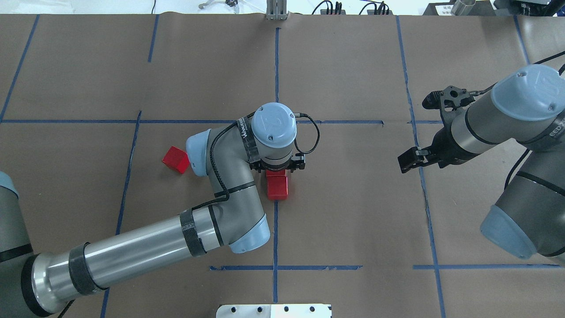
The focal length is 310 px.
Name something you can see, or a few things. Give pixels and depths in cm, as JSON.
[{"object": "metal cup", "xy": [460, 7], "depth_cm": 107.7}, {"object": "aluminium frame post", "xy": [276, 9], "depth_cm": 99.3}]
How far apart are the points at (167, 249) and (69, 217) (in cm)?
47.4
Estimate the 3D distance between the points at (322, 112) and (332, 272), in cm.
44.1
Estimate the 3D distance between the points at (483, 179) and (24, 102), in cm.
132.7
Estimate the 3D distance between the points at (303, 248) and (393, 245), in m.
0.228
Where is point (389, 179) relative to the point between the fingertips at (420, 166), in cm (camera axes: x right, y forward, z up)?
-2.1, 14.3, -4.1
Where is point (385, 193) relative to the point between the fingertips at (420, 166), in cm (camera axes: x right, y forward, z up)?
-3.7, 12.8, -7.6
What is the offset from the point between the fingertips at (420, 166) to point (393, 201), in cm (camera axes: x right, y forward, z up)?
-1.6, 12.3, -9.7
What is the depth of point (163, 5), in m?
1.194
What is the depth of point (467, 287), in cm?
74.4
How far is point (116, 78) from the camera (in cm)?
94.1
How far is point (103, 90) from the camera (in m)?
0.930
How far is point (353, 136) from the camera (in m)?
0.886
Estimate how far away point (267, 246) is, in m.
0.772
